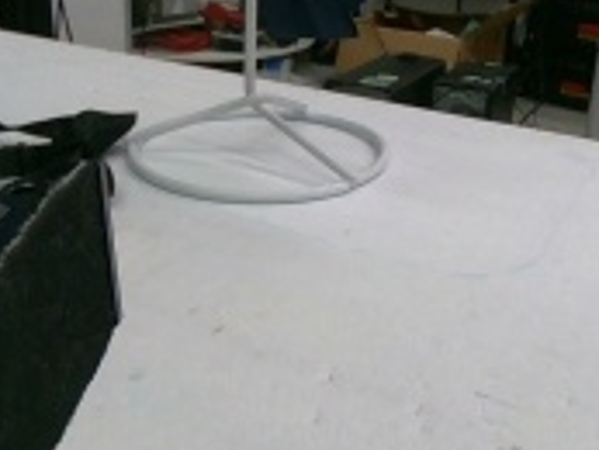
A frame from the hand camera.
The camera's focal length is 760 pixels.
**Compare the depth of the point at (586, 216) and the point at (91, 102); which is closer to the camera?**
the point at (586, 216)

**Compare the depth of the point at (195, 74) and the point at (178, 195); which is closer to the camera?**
the point at (178, 195)

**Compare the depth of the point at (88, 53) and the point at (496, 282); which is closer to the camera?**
the point at (496, 282)

